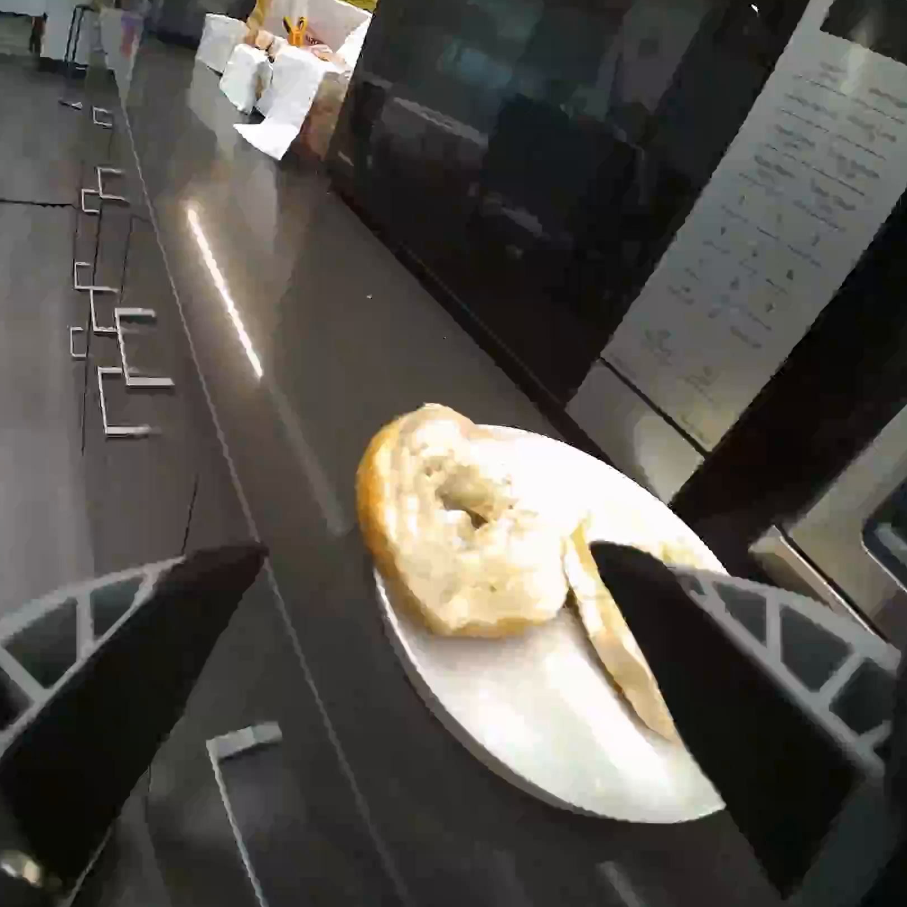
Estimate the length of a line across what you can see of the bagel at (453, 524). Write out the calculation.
Real size ~ 8.5 cm
Opposite edges: (394, 420), (514, 632)
Size in the image = sqrt((514 - 394)**2 + (632 - 420)**2) = 244 px
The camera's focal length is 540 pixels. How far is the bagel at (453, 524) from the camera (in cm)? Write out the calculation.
Depth = focal length * real size / size in the image = 540 * 8.5 / 244 = 18.8 cm
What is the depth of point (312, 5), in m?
0.923
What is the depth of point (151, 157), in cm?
47.1
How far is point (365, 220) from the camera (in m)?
0.530
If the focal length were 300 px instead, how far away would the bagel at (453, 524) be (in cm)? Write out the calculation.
Depth = focal length * real size / size in the image = 300 * 8.5 / 244 = 10.5 cm
